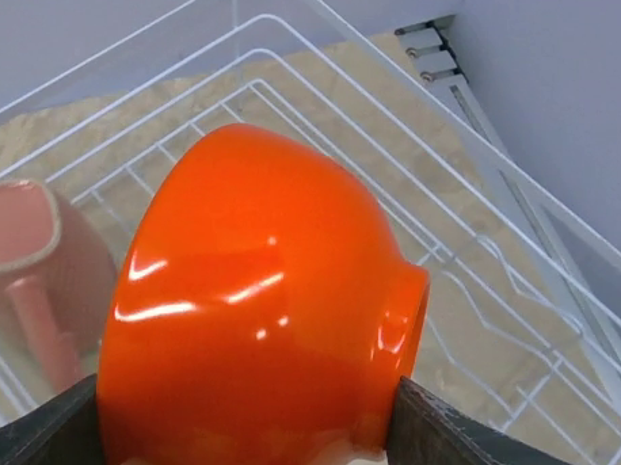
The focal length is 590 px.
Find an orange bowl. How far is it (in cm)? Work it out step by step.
Location: (270, 298)
Endpoints: (117, 289), (408, 374)
Size in pixels = sqrt((408 - 117)^2 + (374 - 289)^2) = 303 px
Physical size: about 6.6 cm
Depth = focal length * physical size / size in pixels = 590 * 6.6 / 303 = 12.9 cm
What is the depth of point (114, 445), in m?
0.124
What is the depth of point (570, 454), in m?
0.386
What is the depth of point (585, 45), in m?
0.432
